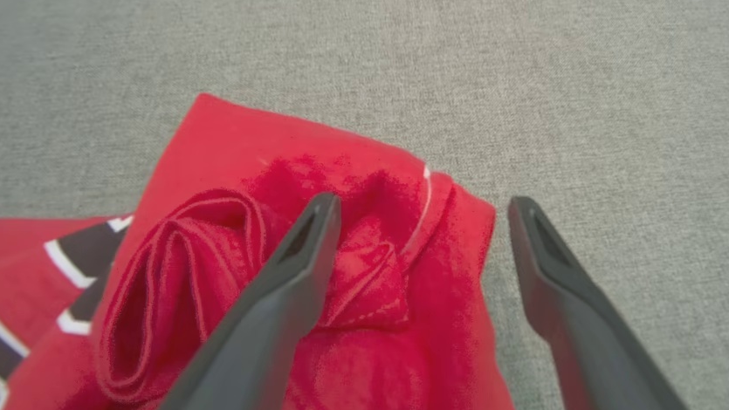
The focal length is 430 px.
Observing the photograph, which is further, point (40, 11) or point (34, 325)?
point (40, 11)

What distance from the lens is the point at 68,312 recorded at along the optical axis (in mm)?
108

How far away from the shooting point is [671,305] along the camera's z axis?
13.1 centimetres

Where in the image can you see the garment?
[374, 283]

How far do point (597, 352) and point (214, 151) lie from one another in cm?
10.3

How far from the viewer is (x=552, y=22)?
0.629 feet

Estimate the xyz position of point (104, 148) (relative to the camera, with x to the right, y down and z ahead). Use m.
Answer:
(-0.100, -0.022, 0.172)

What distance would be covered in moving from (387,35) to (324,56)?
3.1 cm

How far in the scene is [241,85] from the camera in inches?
7.20

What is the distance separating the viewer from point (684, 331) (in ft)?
0.419

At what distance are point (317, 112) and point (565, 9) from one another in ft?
0.443

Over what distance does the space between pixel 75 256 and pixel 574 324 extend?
0.410 ft

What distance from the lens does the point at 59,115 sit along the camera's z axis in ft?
0.596

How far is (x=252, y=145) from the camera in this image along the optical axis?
12.2cm

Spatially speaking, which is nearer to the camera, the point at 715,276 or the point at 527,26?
the point at 715,276

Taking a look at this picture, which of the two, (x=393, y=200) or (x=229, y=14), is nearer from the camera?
(x=393, y=200)

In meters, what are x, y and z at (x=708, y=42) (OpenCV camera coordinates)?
(0.166, -0.078, 0.183)

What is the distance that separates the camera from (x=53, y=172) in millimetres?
168
